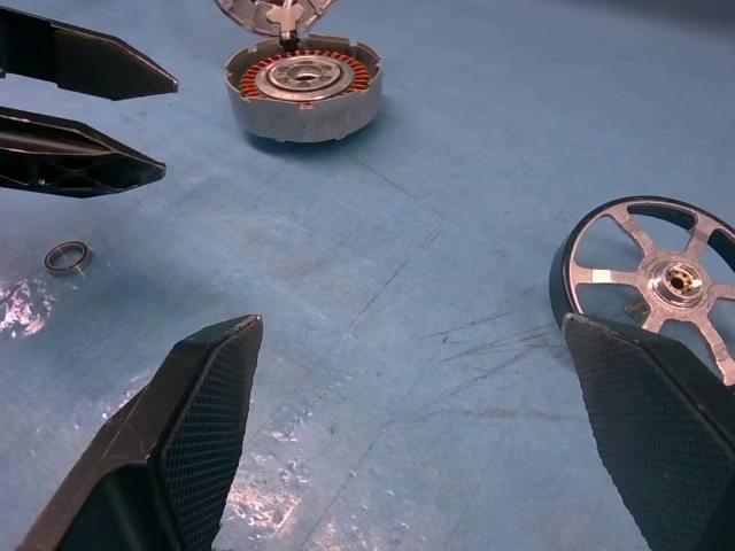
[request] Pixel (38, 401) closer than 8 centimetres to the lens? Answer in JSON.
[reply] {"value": false}
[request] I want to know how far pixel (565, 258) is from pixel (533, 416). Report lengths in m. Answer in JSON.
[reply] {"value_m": 0.064}
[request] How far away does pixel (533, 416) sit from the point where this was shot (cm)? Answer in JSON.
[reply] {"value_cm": 17.3}
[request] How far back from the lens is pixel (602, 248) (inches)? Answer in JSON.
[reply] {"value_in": 8.9}
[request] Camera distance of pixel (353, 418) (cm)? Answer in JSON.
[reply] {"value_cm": 17.2}
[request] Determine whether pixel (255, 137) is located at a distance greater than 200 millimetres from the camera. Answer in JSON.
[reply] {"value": true}
